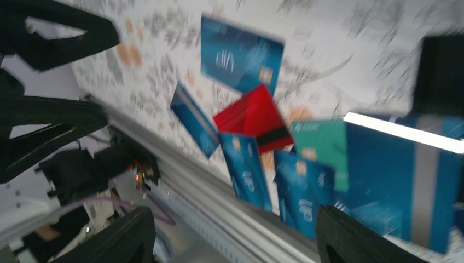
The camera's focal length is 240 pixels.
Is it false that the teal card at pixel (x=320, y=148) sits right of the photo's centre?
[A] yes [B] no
B
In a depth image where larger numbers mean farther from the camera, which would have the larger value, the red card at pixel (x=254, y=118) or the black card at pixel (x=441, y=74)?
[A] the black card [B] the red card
B
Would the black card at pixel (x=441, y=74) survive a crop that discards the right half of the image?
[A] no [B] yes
A
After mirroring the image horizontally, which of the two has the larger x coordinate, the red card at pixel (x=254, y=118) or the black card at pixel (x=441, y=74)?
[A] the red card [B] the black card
A
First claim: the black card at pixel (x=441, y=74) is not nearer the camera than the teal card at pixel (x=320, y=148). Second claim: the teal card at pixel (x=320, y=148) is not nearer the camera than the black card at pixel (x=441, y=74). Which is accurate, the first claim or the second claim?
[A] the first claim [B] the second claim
B
